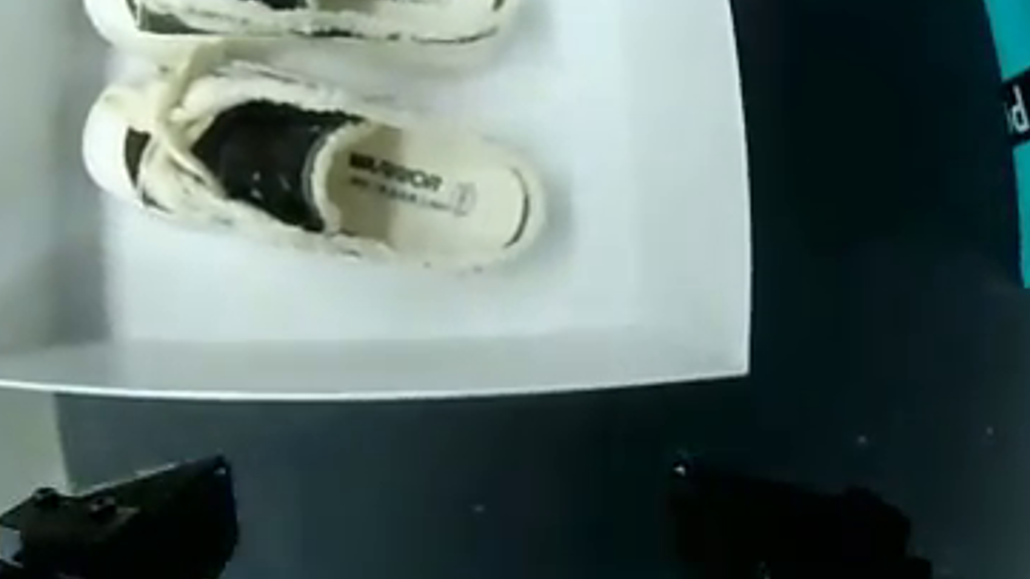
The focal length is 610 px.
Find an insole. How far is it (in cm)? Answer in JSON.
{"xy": [426, 192], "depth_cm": 31.5}
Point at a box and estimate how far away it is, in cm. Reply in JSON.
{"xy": [47, 283], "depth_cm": 32.0}
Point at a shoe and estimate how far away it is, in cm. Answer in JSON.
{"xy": [243, 149], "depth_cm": 27.6}
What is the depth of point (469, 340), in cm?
33.3
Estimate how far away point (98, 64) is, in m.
0.333
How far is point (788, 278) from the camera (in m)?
0.346
